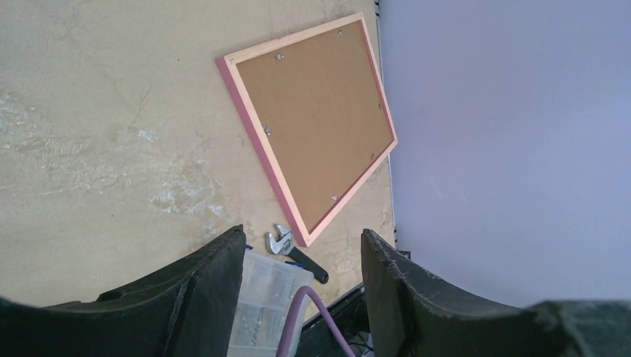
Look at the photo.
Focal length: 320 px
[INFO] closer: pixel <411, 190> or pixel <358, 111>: pixel <358, 111>
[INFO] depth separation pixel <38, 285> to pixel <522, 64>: 41 centimeters
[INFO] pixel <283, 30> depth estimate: 56 centimeters
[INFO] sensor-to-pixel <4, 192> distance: 28 centimeters
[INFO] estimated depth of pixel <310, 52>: 60 centimeters
